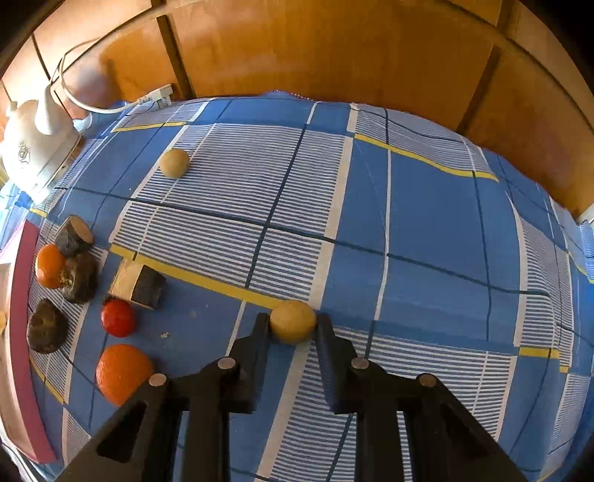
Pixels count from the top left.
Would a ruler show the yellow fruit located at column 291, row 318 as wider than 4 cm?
no
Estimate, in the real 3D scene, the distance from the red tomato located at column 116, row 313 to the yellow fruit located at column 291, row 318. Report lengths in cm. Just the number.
10.9
